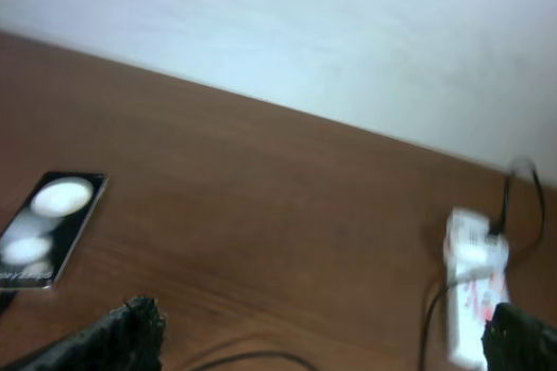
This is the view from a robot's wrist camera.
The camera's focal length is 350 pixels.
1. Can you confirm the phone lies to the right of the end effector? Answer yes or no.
no
